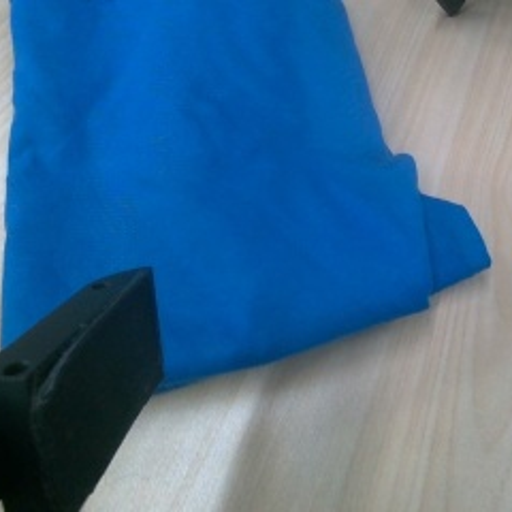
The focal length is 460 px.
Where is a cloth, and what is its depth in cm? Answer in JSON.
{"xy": [210, 180], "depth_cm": 16.5}
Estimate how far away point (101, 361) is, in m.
0.071
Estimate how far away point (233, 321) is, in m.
0.139
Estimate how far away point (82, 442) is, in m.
0.067
